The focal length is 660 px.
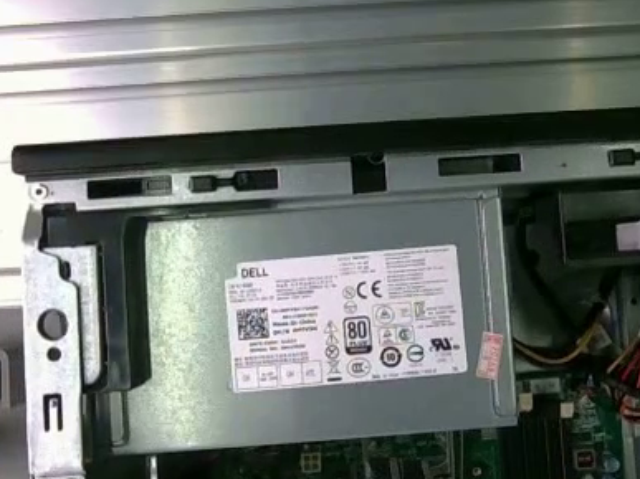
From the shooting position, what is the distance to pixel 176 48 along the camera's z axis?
0.385 metres

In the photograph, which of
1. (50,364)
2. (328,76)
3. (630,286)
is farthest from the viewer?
(328,76)

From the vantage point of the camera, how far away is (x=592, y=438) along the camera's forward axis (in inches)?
13.64

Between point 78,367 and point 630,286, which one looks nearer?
point 78,367

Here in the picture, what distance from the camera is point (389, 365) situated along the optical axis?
215 mm

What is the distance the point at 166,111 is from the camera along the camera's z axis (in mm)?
383

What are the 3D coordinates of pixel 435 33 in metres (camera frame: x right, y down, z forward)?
(0.068, -0.121, 0.381)

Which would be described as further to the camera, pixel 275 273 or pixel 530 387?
pixel 530 387

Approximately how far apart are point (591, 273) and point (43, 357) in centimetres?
28.5

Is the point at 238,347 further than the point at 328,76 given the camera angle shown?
No

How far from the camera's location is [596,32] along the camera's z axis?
1.241 feet

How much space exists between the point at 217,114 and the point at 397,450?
0.702 feet

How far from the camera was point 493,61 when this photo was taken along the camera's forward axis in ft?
1.244

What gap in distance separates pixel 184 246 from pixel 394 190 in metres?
0.071

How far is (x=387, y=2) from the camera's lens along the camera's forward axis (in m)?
0.383

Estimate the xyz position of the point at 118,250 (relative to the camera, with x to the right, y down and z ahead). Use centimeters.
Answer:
(-6.3, 0.3, 21.0)

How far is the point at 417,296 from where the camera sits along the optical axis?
21.5 cm

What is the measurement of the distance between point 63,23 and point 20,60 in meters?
0.033

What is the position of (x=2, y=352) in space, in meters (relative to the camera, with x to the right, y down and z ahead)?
(-0.158, 0.057, 0.334)

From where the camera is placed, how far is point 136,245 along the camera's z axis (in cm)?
21.6

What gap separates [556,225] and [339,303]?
0.079 metres

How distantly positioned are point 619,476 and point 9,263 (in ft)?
1.184

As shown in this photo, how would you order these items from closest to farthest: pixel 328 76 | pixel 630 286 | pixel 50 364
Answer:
1. pixel 50 364
2. pixel 630 286
3. pixel 328 76
